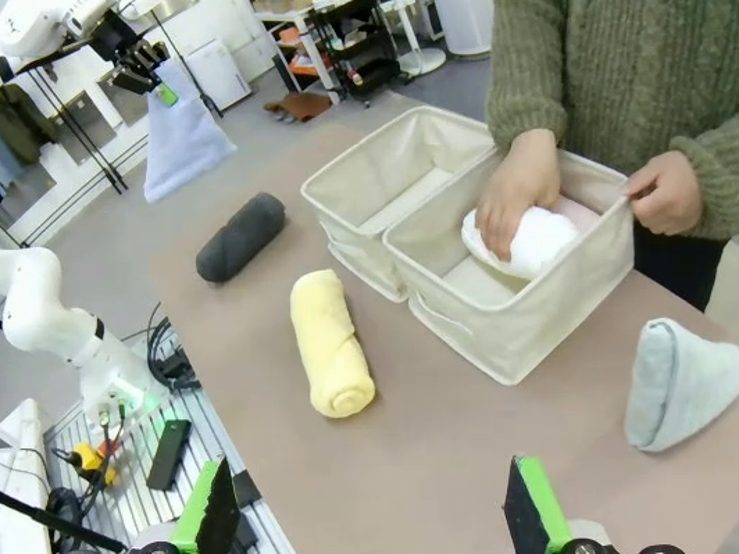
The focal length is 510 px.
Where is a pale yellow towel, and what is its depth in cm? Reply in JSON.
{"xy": [342, 388], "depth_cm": 62.6}
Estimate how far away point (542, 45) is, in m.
0.59
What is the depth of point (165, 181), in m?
0.74
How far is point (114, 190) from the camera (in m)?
3.77
